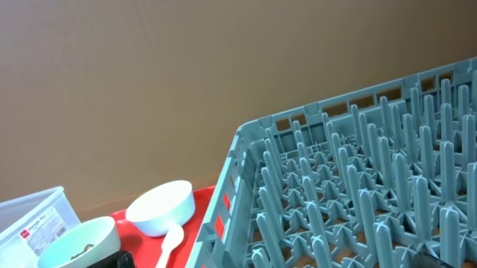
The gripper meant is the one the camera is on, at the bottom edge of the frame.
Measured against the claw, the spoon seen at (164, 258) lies left.
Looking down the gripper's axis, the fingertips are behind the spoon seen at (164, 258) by 9.6 inches.
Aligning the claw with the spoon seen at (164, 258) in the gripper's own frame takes 6.2 inches to the left and 9.1 inches down.
